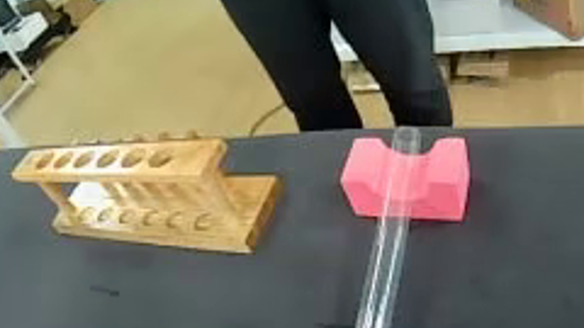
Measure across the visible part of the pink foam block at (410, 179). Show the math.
Actual size ≈ 8.5 cm
Opposite edges: (341, 179), (468, 179)
Size in the image = 468 - 341 = 127 px
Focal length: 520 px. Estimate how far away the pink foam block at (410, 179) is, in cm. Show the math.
Depth = focal length × actual size / size in the image = 520 × 8.5 / 127 = 34.8 cm
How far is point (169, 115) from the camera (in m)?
2.17
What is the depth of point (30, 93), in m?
3.11
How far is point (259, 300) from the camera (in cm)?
34.9
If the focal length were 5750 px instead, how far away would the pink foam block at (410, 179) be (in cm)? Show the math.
Depth = focal length × actual size / size in the image = 5750 × 8.5 / 127 = 384.8 cm
